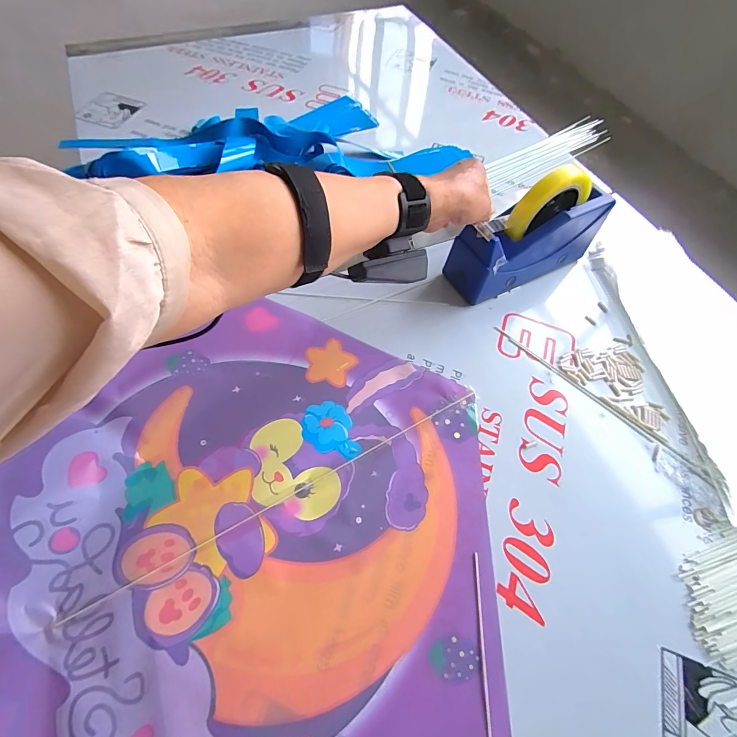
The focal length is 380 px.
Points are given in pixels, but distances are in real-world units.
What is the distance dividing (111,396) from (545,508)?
450mm

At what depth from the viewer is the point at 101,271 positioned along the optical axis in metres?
0.138

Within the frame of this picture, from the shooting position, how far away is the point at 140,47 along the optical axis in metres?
0.814

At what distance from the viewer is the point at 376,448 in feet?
1.280

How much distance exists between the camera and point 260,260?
0.219m

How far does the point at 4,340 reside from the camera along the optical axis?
13.2 centimetres

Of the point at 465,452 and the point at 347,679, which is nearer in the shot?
the point at 347,679

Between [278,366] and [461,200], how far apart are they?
0.258 meters

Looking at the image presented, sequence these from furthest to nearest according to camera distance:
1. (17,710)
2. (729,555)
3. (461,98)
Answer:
(461,98)
(729,555)
(17,710)

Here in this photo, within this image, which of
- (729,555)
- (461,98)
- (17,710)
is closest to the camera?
(17,710)

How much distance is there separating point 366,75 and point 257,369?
2.648 meters

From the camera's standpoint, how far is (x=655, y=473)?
397 mm

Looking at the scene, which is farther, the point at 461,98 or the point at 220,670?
the point at 461,98

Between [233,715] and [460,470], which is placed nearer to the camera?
[233,715]

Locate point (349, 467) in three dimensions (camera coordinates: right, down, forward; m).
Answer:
(-0.019, 0.099, 0.379)

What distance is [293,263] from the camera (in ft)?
0.777

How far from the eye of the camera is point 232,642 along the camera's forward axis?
0.310 m

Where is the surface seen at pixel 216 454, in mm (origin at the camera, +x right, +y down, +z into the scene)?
(-154, 88, 383)

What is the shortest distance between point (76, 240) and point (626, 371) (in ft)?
1.738

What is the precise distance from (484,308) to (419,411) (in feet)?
0.579

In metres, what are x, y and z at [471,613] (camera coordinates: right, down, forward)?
(0.089, 0.212, 0.326)

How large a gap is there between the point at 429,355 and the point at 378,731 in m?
0.341

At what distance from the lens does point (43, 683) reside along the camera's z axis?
289 mm
